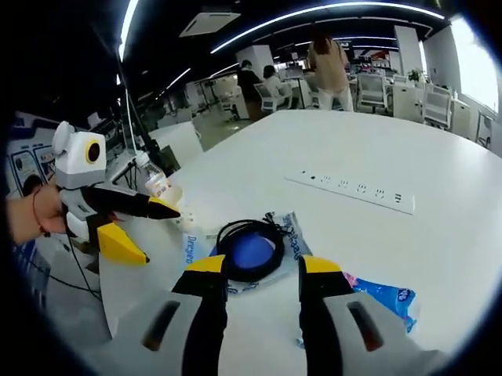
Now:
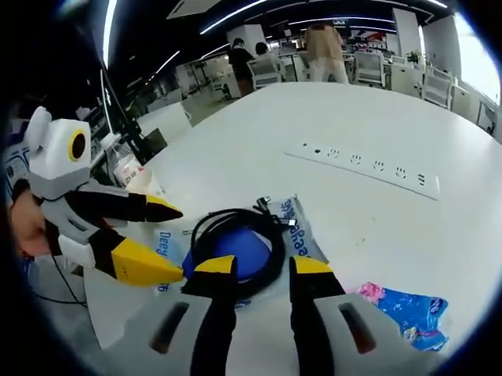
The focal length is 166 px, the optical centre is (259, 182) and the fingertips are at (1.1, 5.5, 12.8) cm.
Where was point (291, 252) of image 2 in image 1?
[288, 250]
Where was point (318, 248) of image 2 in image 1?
[305, 245]
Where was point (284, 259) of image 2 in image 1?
[283, 255]
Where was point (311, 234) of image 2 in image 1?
[301, 236]
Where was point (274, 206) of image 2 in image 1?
[278, 219]
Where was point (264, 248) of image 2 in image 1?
[269, 248]
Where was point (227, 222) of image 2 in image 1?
[242, 230]
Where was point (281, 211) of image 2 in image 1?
[283, 222]
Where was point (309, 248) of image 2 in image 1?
[300, 246]
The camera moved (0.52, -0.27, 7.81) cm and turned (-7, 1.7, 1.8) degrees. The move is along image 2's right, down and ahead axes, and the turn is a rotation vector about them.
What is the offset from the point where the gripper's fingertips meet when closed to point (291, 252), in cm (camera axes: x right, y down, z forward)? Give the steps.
Match in image 1: (288, 250)
Lens distortion: small
Corrected for the turn = (288, 250) rotated by (7, -1.7, -1.8) degrees = (284, 226)
Parallax in y = 226 - 252 = -26 px
Pixels from centre = 226 - 182 = 44 px
Depth = (focal length * move down - pixels from centre * move ahead) / parallax = (166 * (-0.27) - 44 * 7.81) / (-26) = (-44.82 - 343.64) / (-26) = -388.46 / (-26) = 14.9 cm
Right of the camera ~ 3.1 cm
Down from the camera ~ 6.9 cm
Offset = (right, down, depth) - fingertips = (3.1, 6.9, 14.9) - (1.1, 5.5, 12.8) = (2.0, 1.4, 2.1) cm
Between the fingers? no
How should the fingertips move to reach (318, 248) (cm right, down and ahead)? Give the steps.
Match in image 1: (305, 245)
Lens distortion: small
Corrected for the turn = (305, 245) rotated by (7, -1.7, -1.8) degrees = (300, 221)
Parallax in y = 221 - 248 = -27 px
Pixels from centre = 221 - 182 = 39 px
Depth = (focal length * move down - pixels from centre * move ahead) / parallax = (166 * (-0.27) - 39 * 7.81) / (-27) = (-44.82 - 304.59) / (-27) = -349.41 / (-27) = 12.9 cm
Right of the camera ~ 5.1 cm
Down from the camera ~ 5.8 cm
Offset = (right, down, depth) - fingertips = (5.1, 5.8, 12.9) - (1.1, 5.5, 12.8) = (4.0, 0.3, 0.1) cm
Between the fingers? maybe
